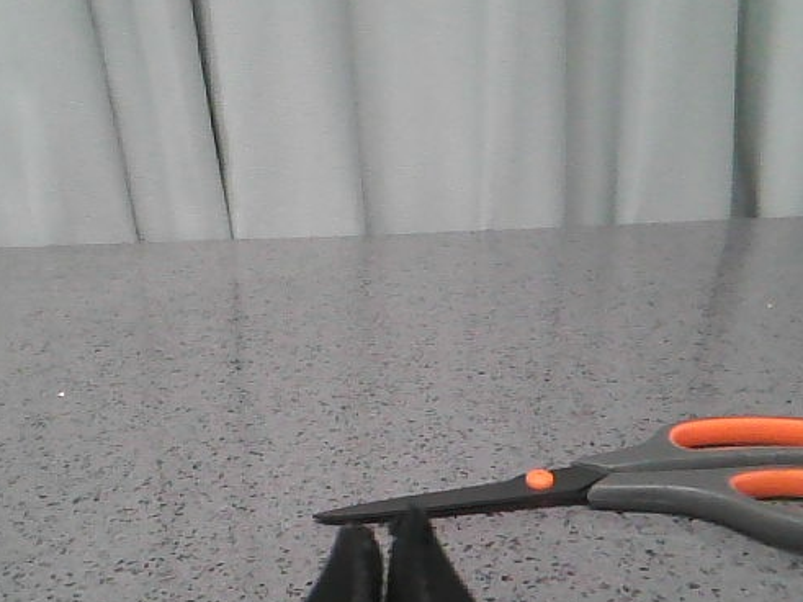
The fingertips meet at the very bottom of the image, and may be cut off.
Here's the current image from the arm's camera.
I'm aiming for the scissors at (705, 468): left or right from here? right
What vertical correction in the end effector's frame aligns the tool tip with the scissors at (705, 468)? down by 7.2 cm
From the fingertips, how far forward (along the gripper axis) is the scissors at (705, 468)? 16.7 cm
